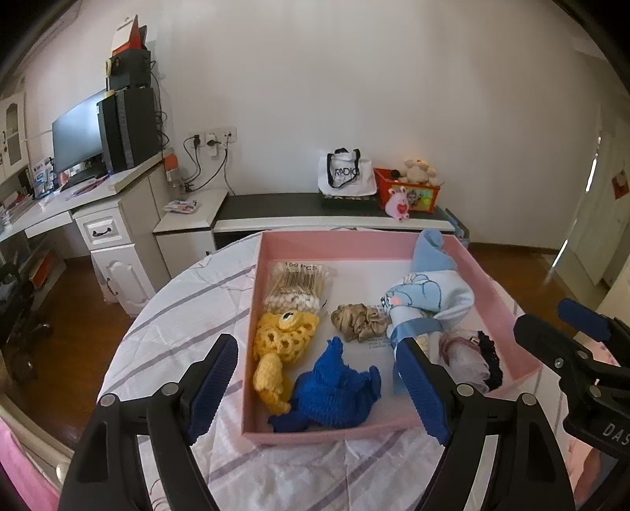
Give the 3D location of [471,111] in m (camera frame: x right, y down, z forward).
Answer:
(1.078, -1.122, 1.145)

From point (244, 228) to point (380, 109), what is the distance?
1.07 metres

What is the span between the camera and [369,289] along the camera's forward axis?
1.227 feet

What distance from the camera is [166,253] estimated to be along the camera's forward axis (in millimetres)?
1266

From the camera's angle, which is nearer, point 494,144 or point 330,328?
point 330,328

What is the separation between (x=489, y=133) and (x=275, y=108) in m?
1.49

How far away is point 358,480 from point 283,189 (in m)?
1.59

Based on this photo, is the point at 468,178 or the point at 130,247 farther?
the point at 468,178

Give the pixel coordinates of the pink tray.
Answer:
[354, 240]

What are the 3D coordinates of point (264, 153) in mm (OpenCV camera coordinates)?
(-286, -761, 1379)

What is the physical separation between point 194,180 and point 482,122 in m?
2.04

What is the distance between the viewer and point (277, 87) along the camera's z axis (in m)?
1.11

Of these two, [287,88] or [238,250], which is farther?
[287,88]

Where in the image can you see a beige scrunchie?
(358, 322)

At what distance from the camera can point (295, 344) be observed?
0.27 meters

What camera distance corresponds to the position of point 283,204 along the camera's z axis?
146.6 centimetres

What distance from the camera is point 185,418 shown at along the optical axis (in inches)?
2.45

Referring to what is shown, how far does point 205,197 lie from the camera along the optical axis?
1.46m

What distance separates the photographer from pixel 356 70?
41.26 inches
